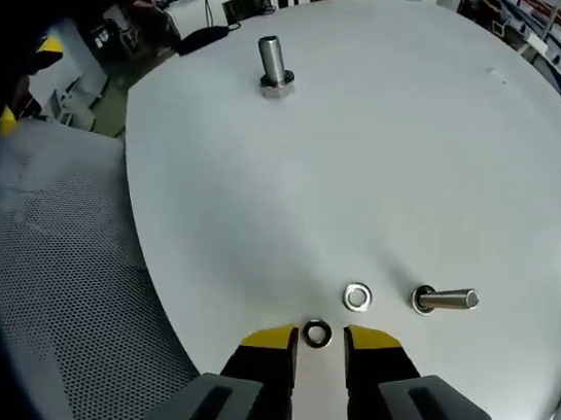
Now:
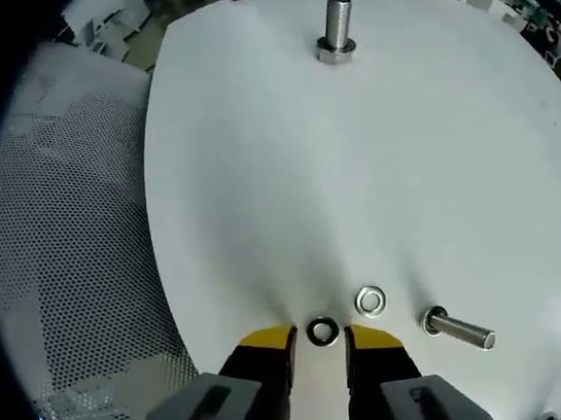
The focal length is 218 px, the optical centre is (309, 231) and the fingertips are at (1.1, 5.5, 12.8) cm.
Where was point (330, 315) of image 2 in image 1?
[322, 317]
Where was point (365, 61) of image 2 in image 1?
[306, 87]
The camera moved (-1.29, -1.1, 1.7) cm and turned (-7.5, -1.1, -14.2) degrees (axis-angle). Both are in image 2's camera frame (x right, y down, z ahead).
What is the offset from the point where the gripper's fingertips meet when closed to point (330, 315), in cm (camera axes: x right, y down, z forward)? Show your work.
In image 1: (322, 317)
Lens distortion: small
Without the rotation = (322, 317) rotated by (7.5, 1.1, 14.2) degrees = (308, 287)
Disparity in y = 287 - 315 = -28 px
Pixels from centre = 287 - 231 = 56 px
Depth = (focal length · move down - pixels from centre · move ahead) / disparity = (218 · (-1.1) - 56 · 1.7) / (-28) = (-239.8 - 95.2) / (-28) = -335 / (-28) = 12.0 cm
Right of the camera ≈ 1.2 cm
Down from the camera ≈ 4.9 cm
From the fingertips = (right, down, depth) - fingertips = (1.2, 4.9, 12.0) - (1.1, 5.5, 12.8) = (0.1, -0.6, -0.8) cm
Would closing now pinch that exact spot? yes
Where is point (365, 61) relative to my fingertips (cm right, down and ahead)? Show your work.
In image 1: (306, 87)
Lens distortion: too large to triangulate
Depth ≈ 15.8 cm
Right of the camera ≈ 5.5 cm
Down from the camera ≈ -16.4 cm
From the fingertips = (right, down, depth) - fingertips = (5.5, -16.4, 15.8) - (1.1, 5.5, 12.8) = (4.4, -21.9, 3.0) cm
Would closing now pinch that exact spot? no
